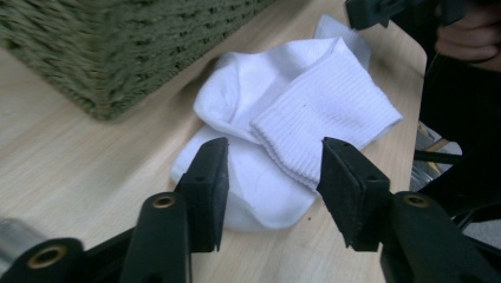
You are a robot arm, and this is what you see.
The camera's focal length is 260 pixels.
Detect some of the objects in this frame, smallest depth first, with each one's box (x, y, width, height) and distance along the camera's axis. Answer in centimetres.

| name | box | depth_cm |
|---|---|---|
| green woven basket | [0, 0, 274, 119] | 10.0 |
| clear plastic object | [0, 218, 46, 59] | 10.1 |
| white sock | [171, 126, 147, 105] | 14.6 |
| white sock | [194, 39, 140, 104] | 17.9 |
| white sock | [252, 39, 150, 150] | 19.0 |

